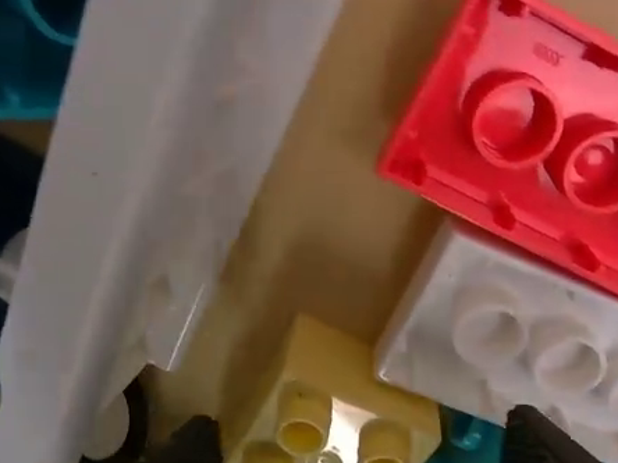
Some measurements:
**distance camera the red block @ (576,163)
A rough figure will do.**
Estimated at 8 centimetres.

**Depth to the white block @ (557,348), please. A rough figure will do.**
About 9 centimetres from the camera.

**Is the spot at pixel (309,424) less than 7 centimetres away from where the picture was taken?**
No.

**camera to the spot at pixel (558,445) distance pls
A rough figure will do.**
It's about 7 centimetres away.

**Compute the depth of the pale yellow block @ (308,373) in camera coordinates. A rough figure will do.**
It's roughly 10 centimetres from the lens.

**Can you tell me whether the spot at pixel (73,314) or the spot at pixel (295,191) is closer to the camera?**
It's the spot at pixel (73,314).

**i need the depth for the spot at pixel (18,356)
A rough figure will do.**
That's 8 centimetres.

